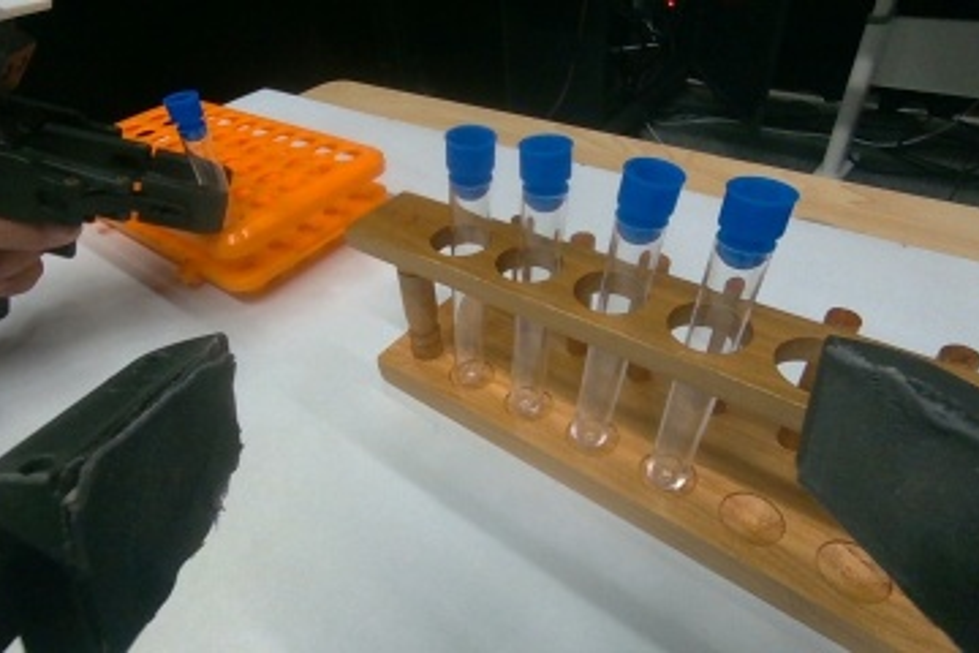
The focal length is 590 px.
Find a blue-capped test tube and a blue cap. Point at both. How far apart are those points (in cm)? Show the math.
Blue-capped test tube: pixel (760, 202), depth ≈ 13.8 cm
Blue cap: pixel (651, 178), depth ≈ 15.3 cm
Offset across the image ≈ 2.3 cm
Depth offset = 15.3 − 13.8 = 1.5 cm
Straight-line distance = √(offset across the image² + depth offset²) = √(2.3² + 1.5²) = 2.7 cm
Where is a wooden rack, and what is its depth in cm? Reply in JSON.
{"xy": [746, 523], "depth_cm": 19.4}
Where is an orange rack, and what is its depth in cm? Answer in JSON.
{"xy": [305, 186], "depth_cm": 34.5}
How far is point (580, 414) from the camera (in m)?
0.217
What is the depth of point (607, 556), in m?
0.207
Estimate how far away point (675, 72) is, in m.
1.937
